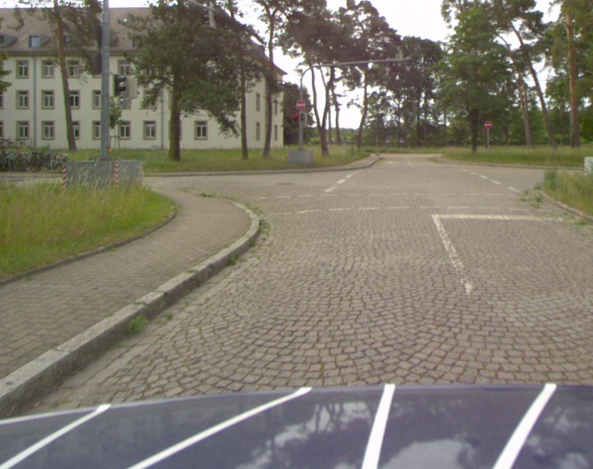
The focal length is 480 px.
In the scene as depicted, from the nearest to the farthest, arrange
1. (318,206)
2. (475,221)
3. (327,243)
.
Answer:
(327,243)
(475,221)
(318,206)

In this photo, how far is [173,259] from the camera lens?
7267mm

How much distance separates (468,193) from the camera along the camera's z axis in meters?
14.4

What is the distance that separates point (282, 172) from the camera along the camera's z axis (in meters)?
26.8

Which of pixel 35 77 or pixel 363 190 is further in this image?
pixel 35 77

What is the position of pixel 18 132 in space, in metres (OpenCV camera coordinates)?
(-30.82, -12.16, 60.61)

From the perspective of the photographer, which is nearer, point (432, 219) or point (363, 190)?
point (432, 219)

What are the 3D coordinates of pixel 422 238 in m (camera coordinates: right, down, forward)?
(2.20, 0.07, 8.04)

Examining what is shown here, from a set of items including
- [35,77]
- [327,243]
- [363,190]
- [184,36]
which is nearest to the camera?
[327,243]

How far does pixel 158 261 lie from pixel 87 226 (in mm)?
1653

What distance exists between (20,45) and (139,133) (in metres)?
17.6

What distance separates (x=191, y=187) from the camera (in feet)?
63.7

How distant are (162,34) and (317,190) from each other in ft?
53.4

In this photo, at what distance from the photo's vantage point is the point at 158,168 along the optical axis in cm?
2719

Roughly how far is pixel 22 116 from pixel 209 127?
2159cm

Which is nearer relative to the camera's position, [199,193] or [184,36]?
[199,193]

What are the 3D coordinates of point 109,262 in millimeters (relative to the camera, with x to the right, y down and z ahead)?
(-2384, 307, 7163)

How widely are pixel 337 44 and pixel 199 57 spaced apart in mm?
9671

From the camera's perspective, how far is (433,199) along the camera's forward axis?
13.2 metres

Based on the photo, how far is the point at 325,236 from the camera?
8932 mm

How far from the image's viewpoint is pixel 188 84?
91.5 ft

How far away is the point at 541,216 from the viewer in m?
10.2

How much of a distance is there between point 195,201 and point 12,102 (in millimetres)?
55721
